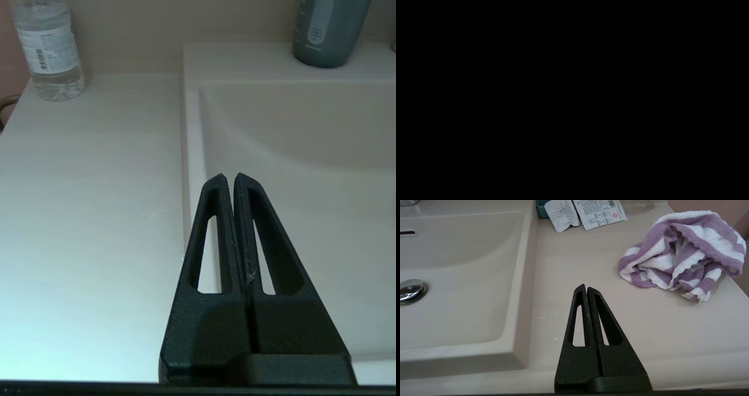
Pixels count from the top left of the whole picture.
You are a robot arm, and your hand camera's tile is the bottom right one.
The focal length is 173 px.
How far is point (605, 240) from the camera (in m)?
0.38
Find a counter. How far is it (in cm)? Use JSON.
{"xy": [590, 281], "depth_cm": 31.4}
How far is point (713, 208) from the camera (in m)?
0.51
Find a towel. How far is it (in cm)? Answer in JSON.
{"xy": [680, 254], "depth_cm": 28.2}
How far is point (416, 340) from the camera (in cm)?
30.0
